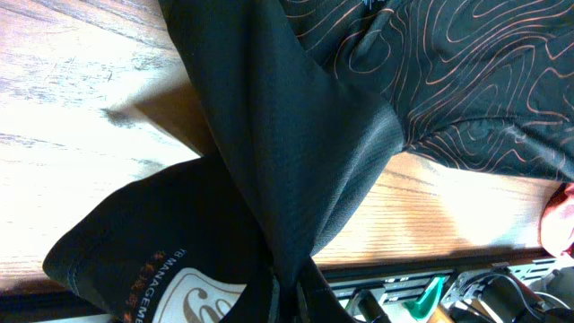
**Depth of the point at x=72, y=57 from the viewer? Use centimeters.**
Roughly 16.5 centimeters.

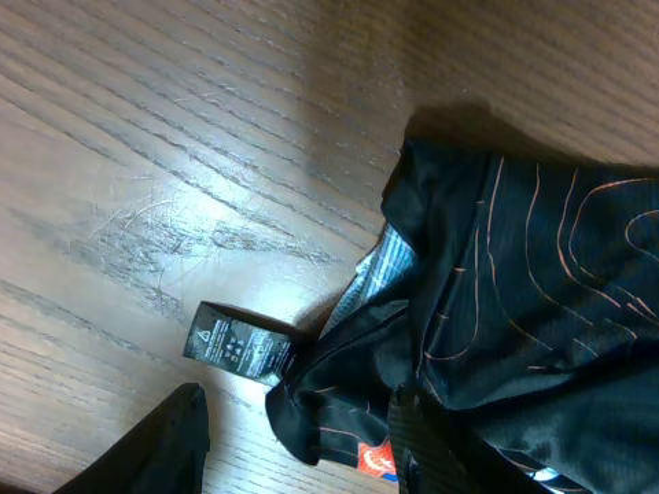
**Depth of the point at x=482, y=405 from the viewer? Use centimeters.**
Roughly 18.5 centimeters.

